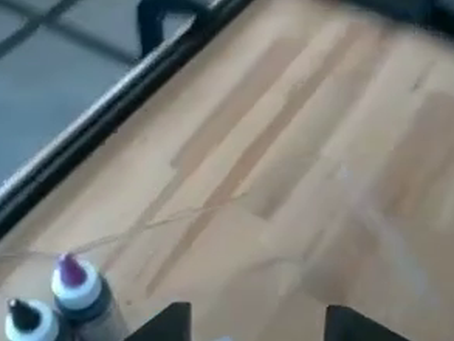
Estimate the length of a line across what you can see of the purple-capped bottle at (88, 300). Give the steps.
Actual size ≈ 3.4 cm
Edge pixels: (64, 318), (109, 286)
Apparent size = sqrt((109 - 64)^2 + (318 - 286)^2) = 55 px
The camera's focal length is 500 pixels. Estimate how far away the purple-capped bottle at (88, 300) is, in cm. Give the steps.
Distance from the camera = focal length * actual size / apparent size = 500 * 3.4 / 55 = 30.9 cm
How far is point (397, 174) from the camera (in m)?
0.47
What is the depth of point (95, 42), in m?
2.04
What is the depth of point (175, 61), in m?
0.55
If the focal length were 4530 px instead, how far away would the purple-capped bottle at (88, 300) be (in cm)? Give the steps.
Distance from the camera = focal length * actual size / apparent size = 4530 * 3.4 / 55 = 280.0 cm
